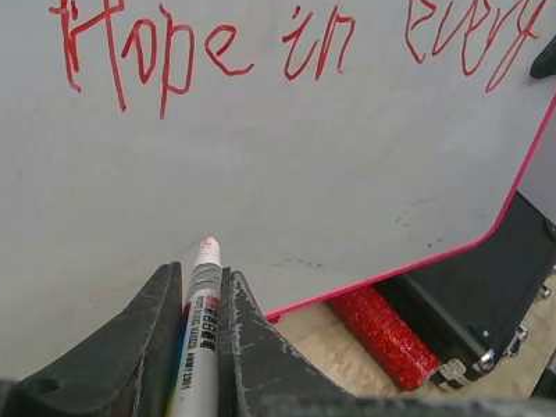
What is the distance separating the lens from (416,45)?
0.982 ft

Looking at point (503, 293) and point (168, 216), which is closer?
point (168, 216)

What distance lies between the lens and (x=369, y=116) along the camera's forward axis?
313 mm

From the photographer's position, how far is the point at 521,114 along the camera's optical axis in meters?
0.39

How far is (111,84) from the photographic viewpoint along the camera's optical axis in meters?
0.22

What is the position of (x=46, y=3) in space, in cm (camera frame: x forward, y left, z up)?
(19.1, 8.6, 7.6)

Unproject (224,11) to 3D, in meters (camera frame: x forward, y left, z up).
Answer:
(0.229, 0.023, 0.085)

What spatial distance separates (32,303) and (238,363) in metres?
0.22

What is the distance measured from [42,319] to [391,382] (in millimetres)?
311

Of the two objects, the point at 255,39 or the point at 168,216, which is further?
the point at 168,216

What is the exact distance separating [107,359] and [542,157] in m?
0.81

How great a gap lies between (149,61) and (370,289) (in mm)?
321

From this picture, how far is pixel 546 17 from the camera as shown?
33.3 cm

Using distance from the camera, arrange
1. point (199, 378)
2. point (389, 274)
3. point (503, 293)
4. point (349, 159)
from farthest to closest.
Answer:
point (503, 293) → point (389, 274) → point (349, 159) → point (199, 378)

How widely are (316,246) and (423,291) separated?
164 mm

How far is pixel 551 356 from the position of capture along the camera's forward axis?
0.62 metres

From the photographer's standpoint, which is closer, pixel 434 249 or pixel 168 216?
pixel 168 216

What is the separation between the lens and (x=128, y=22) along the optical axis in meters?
0.21

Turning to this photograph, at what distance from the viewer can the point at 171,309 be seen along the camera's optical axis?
12.1 centimetres

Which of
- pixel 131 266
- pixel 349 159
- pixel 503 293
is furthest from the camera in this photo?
pixel 503 293

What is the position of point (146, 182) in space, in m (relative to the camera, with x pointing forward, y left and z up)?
(0.262, 0.065, 0.013)

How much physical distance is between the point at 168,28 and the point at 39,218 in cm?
10.6

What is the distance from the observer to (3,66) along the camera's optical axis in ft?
0.64
